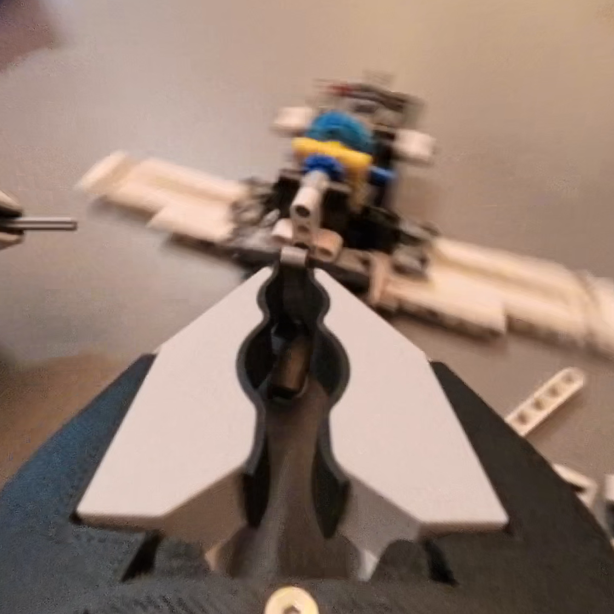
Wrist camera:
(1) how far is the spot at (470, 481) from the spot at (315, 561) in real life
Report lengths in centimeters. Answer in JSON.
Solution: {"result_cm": 9.9}
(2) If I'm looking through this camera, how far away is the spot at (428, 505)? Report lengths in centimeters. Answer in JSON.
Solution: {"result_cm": 6.6}
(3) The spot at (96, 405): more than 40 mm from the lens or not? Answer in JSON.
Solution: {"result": true}
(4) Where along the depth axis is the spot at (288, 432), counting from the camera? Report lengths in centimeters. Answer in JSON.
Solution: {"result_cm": 16.5}
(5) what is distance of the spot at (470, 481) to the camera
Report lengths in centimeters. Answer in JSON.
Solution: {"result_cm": 7.0}
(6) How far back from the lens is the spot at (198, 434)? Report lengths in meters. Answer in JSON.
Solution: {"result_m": 0.076}
